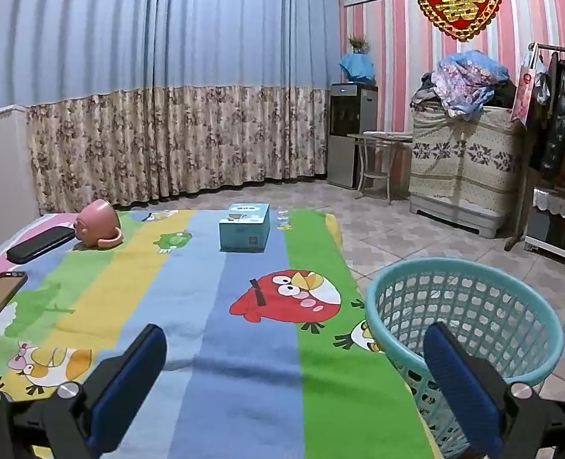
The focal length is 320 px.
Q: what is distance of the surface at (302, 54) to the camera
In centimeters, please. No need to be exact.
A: I'd say 279 cm.
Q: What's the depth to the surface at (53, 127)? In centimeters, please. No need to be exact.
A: 183 cm or so.
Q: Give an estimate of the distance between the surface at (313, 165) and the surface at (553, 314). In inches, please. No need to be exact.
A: About 121 in.
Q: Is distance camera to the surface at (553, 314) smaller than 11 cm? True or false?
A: false
